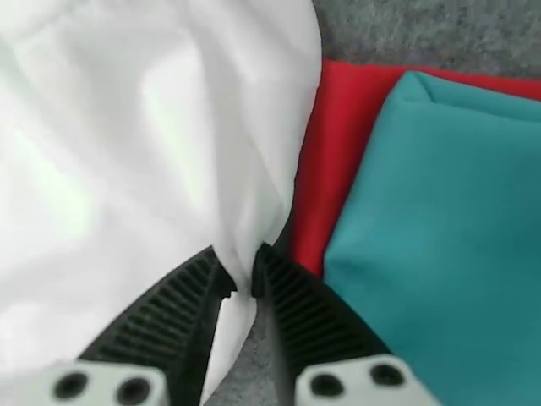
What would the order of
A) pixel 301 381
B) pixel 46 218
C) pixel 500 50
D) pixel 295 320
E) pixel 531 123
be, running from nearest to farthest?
pixel 301 381
pixel 295 320
pixel 531 123
pixel 500 50
pixel 46 218

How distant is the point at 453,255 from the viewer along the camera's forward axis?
0.461 ft

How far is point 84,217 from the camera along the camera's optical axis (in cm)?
16.4

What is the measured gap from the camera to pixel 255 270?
4.99 inches

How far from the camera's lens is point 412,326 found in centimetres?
15.4

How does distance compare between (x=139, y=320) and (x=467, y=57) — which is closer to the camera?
(x=139, y=320)

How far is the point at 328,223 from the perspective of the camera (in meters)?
0.149

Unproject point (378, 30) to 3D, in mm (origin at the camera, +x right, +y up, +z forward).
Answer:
(40, 60, 137)

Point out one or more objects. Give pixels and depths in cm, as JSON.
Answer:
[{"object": "red shirt", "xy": [338, 143], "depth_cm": 14.0}]

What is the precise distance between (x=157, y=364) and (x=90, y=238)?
10.2 cm

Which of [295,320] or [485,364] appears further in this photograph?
[485,364]

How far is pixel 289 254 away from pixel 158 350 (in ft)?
0.287

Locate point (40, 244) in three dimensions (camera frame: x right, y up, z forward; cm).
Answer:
(-9.8, -1.9, 16.8)

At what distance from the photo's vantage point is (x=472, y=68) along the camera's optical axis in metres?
0.139

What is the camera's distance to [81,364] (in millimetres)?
77

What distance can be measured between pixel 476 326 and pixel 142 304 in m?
0.127

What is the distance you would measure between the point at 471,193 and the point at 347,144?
0.145 feet

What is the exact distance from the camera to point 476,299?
0.146m
